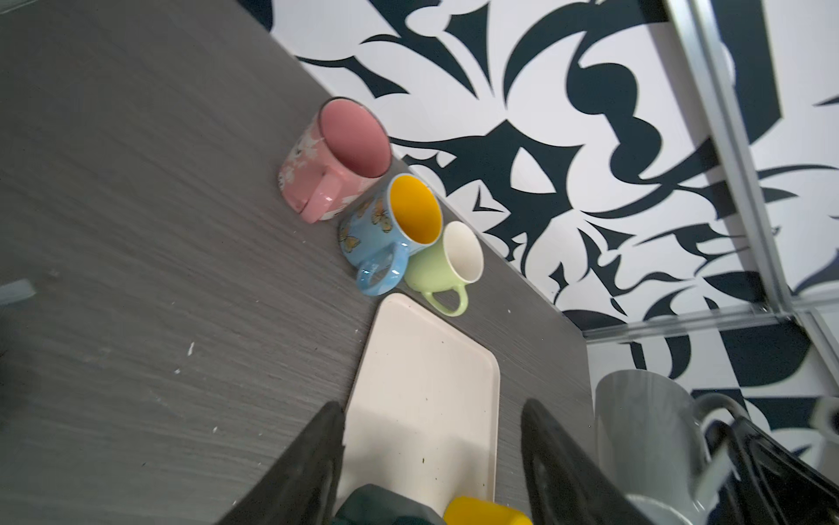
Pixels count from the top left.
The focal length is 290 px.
distance, fingertips to the mug near (644,436) ... 0.22 m
